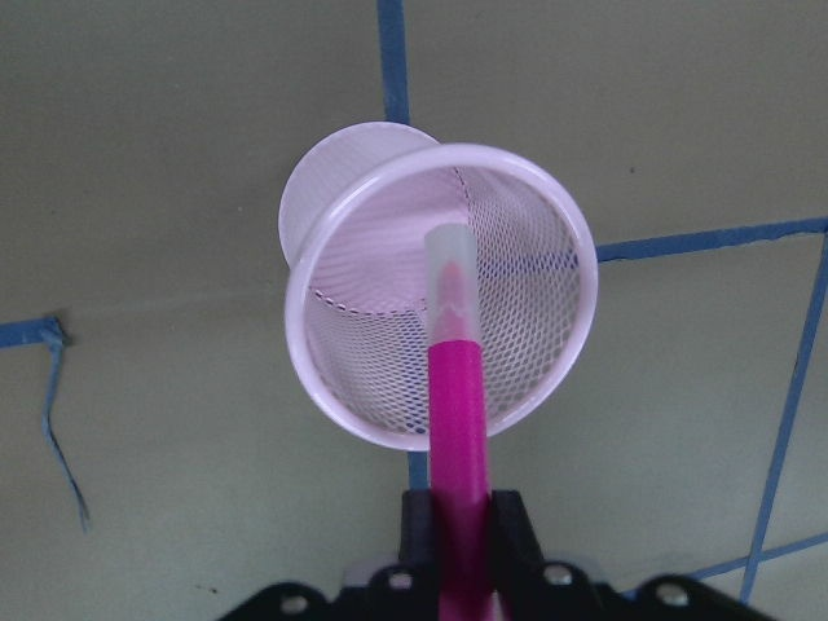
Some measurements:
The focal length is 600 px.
to point at the open cup seen at (362, 324) how must the gripper move in left right and up down
(A) left: 3 cm, down: 4 cm (B) left: 3 cm, up: 4 cm (C) right: 3 cm, up: 4 cm (D) right: 3 cm, down: 4 cm
B
What distance lies between the pink pen seen at (457, 387) and the tips of the gripper?
(A) 2 cm (B) 4 cm
B
How far ahead of the fingertips is the open cup seen at (362, 324), measured along the gripper's pointing direction?
(A) 5 cm (B) 1 cm (C) 10 cm (D) 3 cm
C
